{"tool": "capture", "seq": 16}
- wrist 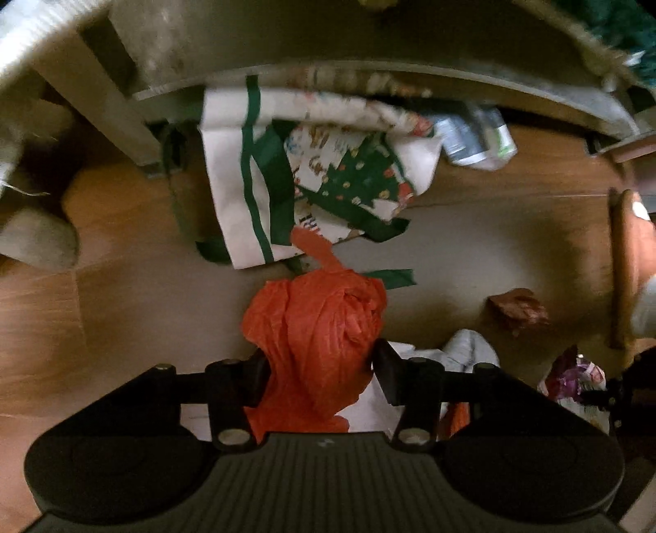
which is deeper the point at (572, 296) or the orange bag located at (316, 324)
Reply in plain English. Of the point at (572, 296) and the orange bag located at (316, 324), the more remote from the camera is the point at (572, 296).
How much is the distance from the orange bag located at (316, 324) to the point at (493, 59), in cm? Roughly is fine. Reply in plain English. The distance separating the orange bag located at (316, 324) and the point at (493, 59) is roughly 21 centimeters.
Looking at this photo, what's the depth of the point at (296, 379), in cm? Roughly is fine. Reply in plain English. The distance between the lens and the point at (296, 379) is 12 centimeters.
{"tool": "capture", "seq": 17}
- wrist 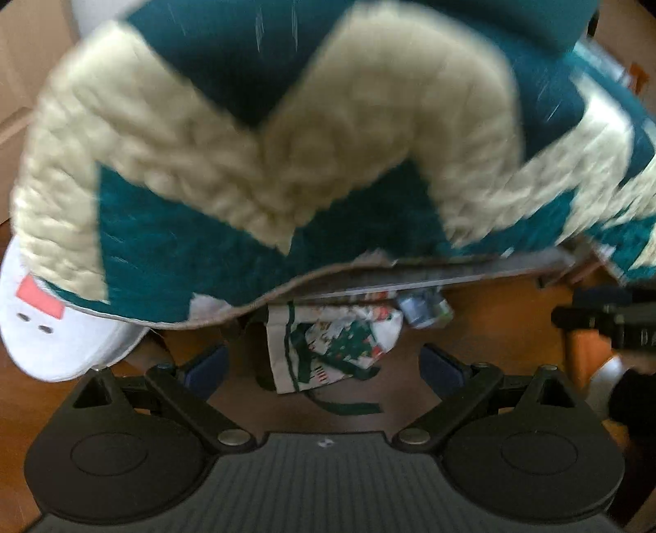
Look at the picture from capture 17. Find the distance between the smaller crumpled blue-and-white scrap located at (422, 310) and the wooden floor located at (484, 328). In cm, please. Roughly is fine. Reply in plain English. The direct distance between the smaller crumpled blue-and-white scrap located at (422, 310) and the wooden floor located at (484, 328) works out to 12 centimeters.
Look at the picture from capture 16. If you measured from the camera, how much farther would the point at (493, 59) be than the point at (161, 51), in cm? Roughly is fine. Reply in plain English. Seen from the camera, the point at (493, 59) lies further off than the point at (161, 51) by about 4 centimeters.
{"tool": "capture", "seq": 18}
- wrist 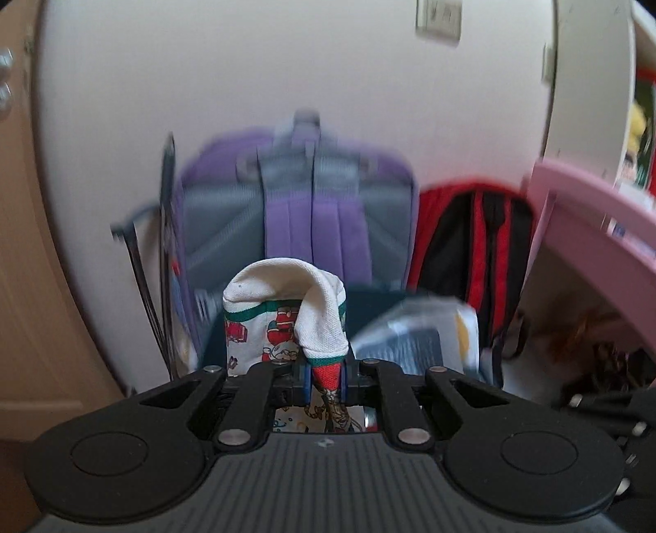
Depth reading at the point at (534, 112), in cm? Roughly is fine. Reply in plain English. The distance from the camera to the point at (534, 112) is 45 centimeters.
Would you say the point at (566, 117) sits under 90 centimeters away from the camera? Yes
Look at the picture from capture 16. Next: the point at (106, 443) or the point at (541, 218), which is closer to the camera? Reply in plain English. For the point at (106, 443) versus the point at (541, 218), closer to the camera is the point at (106, 443).
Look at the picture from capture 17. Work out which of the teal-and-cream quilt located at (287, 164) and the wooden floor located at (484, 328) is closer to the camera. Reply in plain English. Out of the teal-and-cream quilt located at (287, 164) and the wooden floor located at (484, 328), closest to the camera is the teal-and-cream quilt.
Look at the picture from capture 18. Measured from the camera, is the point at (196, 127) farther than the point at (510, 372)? No
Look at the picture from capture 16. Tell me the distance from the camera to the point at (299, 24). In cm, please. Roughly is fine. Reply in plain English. Measured from the camera, the point at (299, 24) is 13 centimeters away.
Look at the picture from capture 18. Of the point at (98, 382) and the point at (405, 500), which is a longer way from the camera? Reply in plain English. Of the point at (98, 382) and the point at (405, 500), the more remote from the camera is the point at (98, 382).
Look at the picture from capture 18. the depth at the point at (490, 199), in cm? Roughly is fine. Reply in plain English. Measured from the camera, the point at (490, 199) is 47 centimeters away.
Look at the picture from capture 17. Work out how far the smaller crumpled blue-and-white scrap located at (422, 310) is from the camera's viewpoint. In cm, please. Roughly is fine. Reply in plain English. The distance between the camera and the smaller crumpled blue-and-white scrap located at (422, 310) comes out to 43 centimeters.
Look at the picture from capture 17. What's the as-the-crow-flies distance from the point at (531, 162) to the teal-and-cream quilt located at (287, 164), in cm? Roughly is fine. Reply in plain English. Measured point to point, the point at (531, 162) and the teal-and-cream quilt located at (287, 164) are 14 centimeters apart.
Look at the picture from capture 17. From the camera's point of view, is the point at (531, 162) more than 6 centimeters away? Yes
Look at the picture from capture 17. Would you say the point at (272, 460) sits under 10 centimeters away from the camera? Yes
